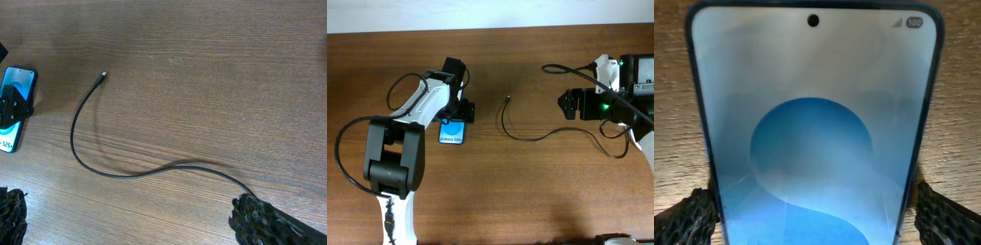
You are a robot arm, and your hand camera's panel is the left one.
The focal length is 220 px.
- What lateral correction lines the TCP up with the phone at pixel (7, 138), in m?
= left 0.231
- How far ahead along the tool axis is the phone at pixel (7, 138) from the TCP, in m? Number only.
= 0.278
